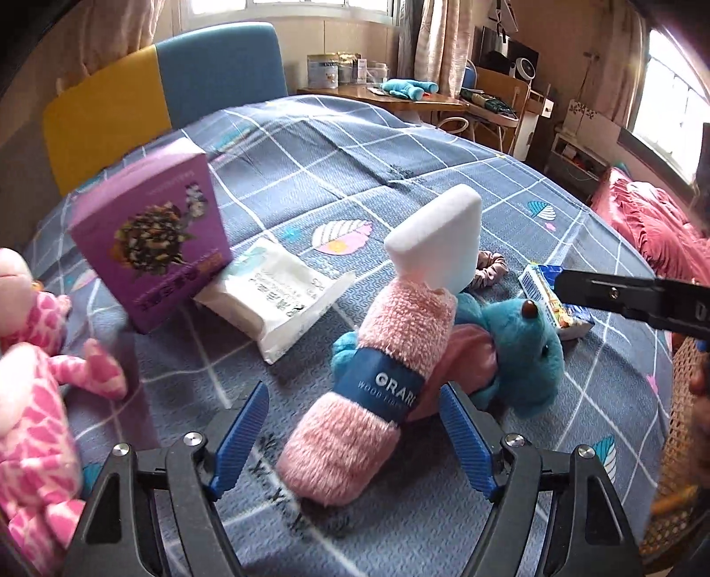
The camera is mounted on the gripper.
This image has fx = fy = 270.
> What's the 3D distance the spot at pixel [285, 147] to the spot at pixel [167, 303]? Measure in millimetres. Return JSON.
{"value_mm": 304}
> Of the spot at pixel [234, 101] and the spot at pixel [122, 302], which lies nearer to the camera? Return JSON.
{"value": "spot at pixel [122, 302]"}
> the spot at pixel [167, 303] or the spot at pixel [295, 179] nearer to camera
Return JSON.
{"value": "spot at pixel [167, 303]"}
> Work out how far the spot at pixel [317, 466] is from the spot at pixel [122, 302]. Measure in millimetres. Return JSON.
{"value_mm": 176}
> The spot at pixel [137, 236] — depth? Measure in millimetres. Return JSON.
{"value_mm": 129}
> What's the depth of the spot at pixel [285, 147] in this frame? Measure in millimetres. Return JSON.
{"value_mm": 355}
